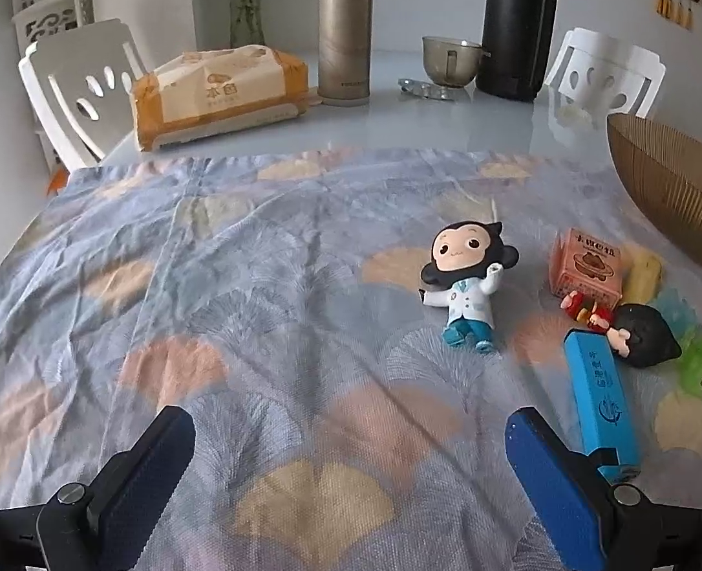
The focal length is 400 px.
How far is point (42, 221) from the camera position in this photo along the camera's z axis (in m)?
0.26

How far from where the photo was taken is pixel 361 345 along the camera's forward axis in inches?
7.21

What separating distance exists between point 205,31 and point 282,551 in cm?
92.0

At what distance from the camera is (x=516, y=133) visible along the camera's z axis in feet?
1.43

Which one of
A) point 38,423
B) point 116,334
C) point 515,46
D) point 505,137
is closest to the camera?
point 38,423

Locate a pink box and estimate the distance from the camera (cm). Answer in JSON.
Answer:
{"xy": [587, 271], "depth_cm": 20.1}

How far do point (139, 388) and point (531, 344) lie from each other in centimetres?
18.9

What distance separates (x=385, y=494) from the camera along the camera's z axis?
0.425 ft

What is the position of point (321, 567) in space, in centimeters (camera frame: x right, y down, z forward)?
(-0.9, 9.3, 10.8)

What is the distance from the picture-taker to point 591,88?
0.72 meters

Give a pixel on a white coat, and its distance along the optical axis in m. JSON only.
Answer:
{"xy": [464, 287], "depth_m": 0.185}

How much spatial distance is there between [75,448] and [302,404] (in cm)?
10.4

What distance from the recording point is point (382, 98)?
1.673 feet

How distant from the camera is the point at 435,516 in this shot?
0.403 ft

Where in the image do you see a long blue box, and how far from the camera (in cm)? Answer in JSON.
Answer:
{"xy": [603, 404], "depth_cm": 14.4}

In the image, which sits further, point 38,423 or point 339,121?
point 339,121

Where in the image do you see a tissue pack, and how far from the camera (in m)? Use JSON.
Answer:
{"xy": [222, 93], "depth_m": 0.363}

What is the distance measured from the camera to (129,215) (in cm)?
26.3

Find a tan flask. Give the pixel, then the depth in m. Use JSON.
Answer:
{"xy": [344, 35], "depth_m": 0.419}

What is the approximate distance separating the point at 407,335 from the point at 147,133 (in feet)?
1.09

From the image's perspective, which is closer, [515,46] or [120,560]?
[120,560]

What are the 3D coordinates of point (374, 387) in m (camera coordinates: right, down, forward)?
(0.010, 0.043, 0.165)

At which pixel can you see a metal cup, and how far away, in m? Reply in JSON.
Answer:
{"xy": [451, 61], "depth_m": 0.552}
